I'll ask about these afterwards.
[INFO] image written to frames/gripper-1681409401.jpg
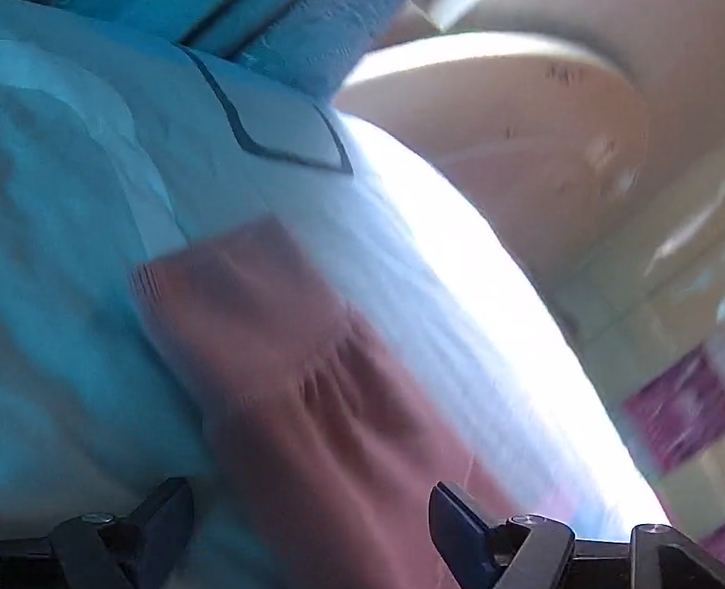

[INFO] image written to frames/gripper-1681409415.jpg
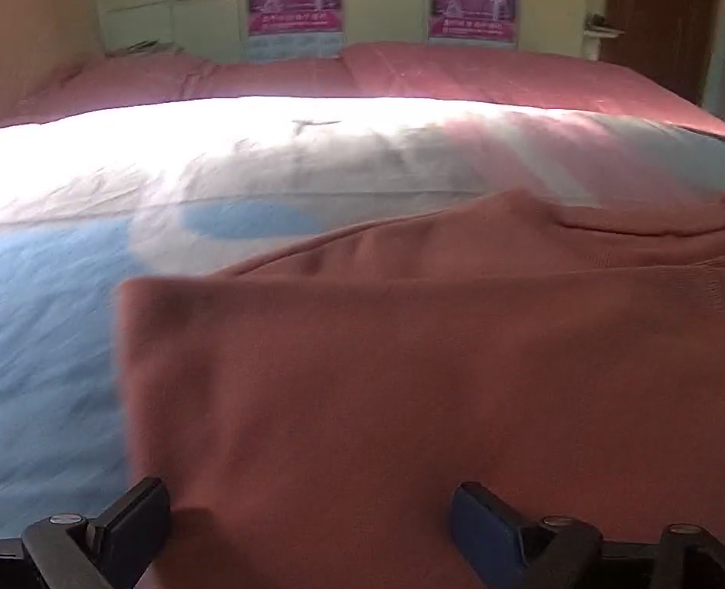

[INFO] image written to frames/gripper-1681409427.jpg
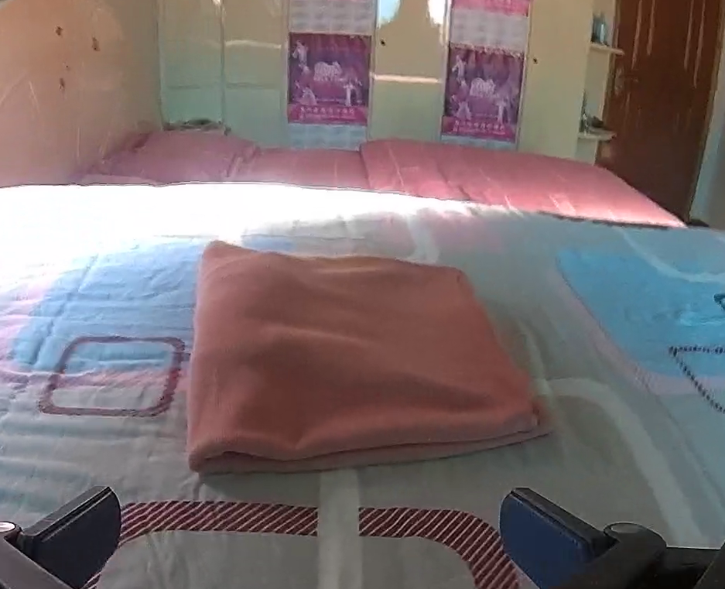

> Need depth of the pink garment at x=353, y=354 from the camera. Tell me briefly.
17 inches, roughly.
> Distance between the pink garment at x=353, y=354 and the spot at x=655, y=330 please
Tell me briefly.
Just about 13 inches.
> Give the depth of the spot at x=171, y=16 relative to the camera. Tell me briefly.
It's 93 inches away.
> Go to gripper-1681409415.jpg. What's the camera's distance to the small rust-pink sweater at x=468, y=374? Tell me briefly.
It's roughly 7 inches from the lens.
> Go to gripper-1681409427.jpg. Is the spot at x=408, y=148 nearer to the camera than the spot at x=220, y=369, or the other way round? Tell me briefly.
The closer one is the spot at x=220, y=369.
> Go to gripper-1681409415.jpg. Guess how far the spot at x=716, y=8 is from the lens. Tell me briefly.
It's 103 inches away.
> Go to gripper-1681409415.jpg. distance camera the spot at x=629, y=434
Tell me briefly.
I'd say 6 inches.
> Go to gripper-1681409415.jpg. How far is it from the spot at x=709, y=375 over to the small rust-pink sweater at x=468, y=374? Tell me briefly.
Close to 4 inches.
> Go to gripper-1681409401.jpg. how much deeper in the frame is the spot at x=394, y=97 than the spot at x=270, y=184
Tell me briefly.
About 16 inches.
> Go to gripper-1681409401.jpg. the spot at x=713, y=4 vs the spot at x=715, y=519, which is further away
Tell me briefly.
That would be the spot at x=715, y=519.
